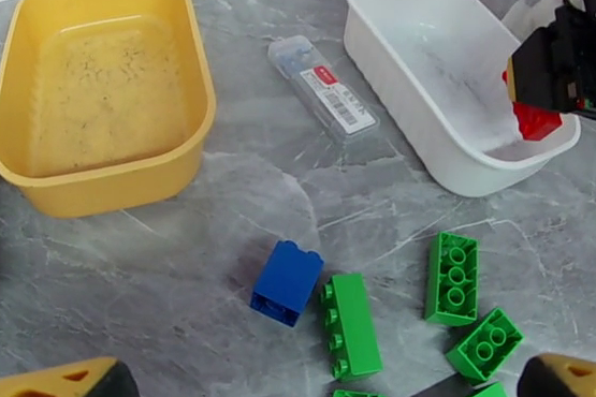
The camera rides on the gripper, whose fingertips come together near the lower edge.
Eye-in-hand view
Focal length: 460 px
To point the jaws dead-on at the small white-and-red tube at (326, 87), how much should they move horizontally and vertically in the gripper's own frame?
4 mm to the left and 33 mm down.

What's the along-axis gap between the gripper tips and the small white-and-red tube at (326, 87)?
314 mm.

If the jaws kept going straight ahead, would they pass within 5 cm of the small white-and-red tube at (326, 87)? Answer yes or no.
Yes.

